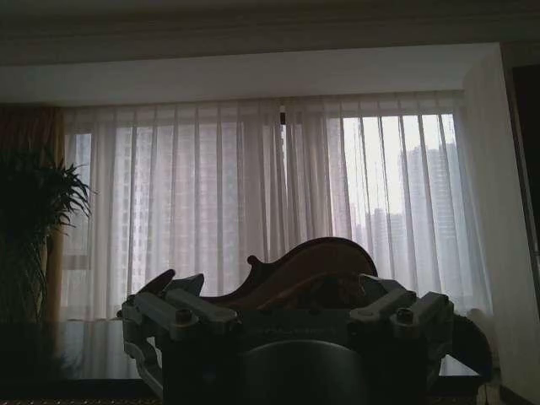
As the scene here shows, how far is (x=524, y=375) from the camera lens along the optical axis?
193.0 cm

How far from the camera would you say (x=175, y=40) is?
2.091m

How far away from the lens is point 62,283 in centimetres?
280.1

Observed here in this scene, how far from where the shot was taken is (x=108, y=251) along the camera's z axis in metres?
2.821

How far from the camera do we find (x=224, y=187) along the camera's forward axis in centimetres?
285.7

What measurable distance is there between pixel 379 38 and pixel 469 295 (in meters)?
2.102

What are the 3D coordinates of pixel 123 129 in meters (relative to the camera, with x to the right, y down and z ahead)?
(-1.294, -0.685, 2.967)

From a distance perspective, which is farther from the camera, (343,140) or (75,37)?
(343,140)

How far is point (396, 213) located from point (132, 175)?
7.574 feet

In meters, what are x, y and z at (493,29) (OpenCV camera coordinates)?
(1.397, -1.084, 2.021)

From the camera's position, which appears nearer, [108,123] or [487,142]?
[487,142]

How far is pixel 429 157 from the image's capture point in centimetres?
284.8

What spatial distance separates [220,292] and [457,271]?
1950 millimetres

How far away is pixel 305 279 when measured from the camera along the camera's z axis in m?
1.947

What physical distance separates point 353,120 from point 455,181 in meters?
1.018

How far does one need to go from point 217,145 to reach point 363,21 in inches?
58.59

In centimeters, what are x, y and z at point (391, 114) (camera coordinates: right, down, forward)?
(110.3, -80.8, 291.9)

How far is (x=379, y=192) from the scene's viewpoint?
2821 mm

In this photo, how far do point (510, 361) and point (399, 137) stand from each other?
71.41 inches

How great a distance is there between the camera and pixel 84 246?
111.98 inches
